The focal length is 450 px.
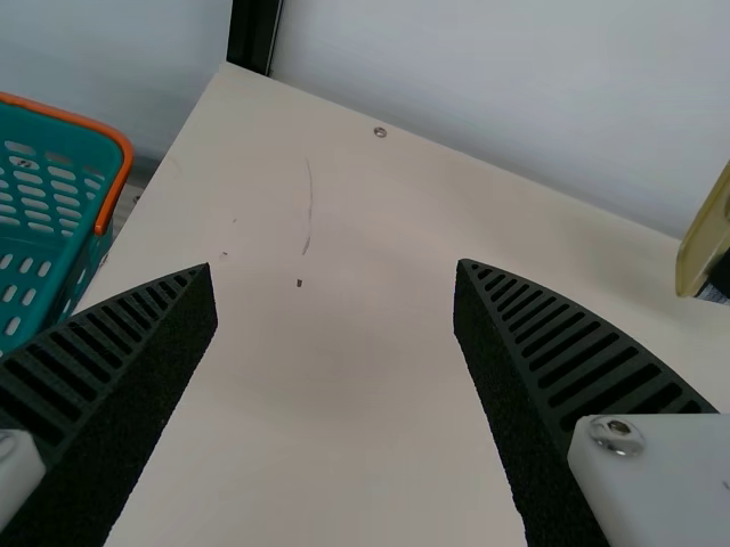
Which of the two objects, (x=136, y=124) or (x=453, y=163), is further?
(x=136, y=124)

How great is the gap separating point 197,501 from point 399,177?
12.43 inches

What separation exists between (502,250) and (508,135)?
6.76 inches

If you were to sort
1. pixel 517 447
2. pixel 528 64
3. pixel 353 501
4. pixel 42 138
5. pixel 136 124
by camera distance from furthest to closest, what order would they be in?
1. pixel 136 124
2. pixel 528 64
3. pixel 42 138
4. pixel 353 501
5. pixel 517 447

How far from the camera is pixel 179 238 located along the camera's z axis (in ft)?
1.04

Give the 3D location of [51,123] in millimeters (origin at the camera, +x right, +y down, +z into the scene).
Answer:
(-275, -126, 387)

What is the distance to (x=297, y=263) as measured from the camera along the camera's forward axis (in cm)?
34.2

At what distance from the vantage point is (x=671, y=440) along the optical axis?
0.203ft

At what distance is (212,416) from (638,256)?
48.6 cm

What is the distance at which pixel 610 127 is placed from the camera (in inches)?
19.91

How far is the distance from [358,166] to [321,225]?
0.09 meters

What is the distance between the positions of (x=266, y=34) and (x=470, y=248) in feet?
0.91

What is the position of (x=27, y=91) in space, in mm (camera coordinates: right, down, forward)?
(-403, -209, 527)

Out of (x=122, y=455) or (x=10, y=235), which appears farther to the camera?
(x=10, y=235)

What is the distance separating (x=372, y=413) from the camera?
0.30m

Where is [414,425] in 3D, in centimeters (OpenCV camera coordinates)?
(3.4, 11.0, 30.8)

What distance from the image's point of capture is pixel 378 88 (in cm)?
48.8

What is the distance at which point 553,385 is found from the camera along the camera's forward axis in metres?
0.08

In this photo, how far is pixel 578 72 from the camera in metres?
0.46

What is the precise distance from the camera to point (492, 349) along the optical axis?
101 millimetres

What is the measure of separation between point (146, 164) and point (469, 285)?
61.5 centimetres

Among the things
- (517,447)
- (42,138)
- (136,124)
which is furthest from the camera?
(136,124)

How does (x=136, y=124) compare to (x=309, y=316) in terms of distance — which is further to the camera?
(x=136, y=124)
